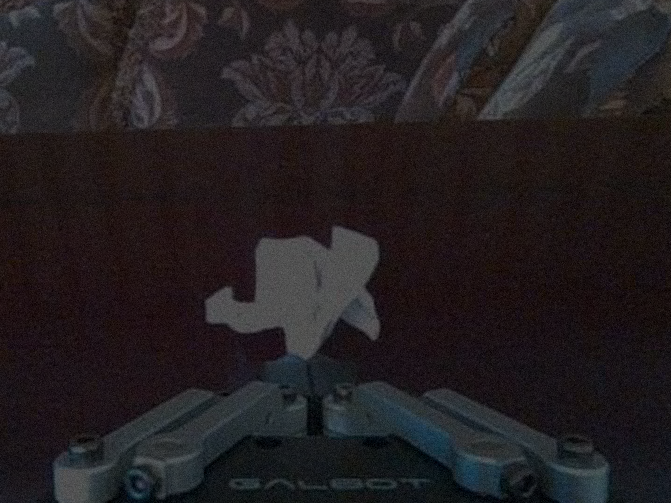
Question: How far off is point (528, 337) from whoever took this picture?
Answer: 9.9 inches

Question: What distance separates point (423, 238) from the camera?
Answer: 11.8 inches

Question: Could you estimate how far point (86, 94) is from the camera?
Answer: 49.9 inches

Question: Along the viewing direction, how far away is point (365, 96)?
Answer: 49.2 inches

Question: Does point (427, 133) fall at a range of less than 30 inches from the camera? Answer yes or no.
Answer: yes

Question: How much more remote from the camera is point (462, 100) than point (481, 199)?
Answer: 25.0 inches

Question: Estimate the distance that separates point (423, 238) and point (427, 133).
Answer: 3.9 inches

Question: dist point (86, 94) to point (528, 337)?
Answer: 46.3 inches

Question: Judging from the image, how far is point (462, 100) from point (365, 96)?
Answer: 12.5 inches

